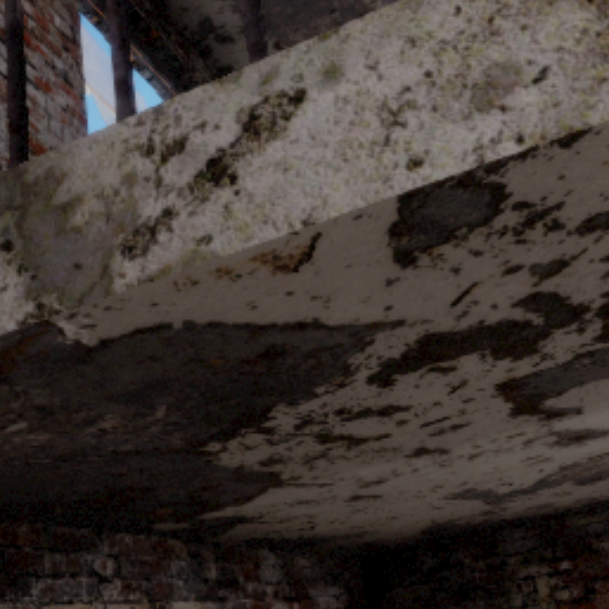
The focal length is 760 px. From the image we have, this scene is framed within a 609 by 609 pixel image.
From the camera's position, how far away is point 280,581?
418cm

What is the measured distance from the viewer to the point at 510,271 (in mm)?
1300

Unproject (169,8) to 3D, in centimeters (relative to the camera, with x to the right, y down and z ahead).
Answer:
(-88, -192, 523)

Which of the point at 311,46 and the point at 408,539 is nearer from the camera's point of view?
the point at 311,46

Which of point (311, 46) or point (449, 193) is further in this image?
point (311, 46)

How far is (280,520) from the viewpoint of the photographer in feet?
10.9

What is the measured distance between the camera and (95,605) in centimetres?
271

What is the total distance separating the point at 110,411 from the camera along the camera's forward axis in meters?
1.63

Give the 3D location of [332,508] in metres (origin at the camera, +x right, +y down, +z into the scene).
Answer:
(0.13, 0.91, 3.27)

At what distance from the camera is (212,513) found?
9.54ft

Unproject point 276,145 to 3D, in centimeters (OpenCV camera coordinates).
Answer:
(-4, -22, 113)

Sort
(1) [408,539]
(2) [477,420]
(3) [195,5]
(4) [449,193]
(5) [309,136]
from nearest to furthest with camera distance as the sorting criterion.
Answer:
(4) [449,193], (5) [309,136], (2) [477,420], (1) [408,539], (3) [195,5]

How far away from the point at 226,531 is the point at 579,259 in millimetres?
2516

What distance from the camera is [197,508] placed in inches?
109

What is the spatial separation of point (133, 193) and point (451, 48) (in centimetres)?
52

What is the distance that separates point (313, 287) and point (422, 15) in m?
0.43

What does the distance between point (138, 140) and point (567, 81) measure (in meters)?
0.65

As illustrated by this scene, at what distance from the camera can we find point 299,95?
3.75 ft

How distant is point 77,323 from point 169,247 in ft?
0.70

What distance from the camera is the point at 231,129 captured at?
46.2 inches

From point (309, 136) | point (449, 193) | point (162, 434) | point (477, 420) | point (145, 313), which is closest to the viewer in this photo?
point (449, 193)

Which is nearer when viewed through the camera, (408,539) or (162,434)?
(162,434)

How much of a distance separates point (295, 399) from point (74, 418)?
49 centimetres
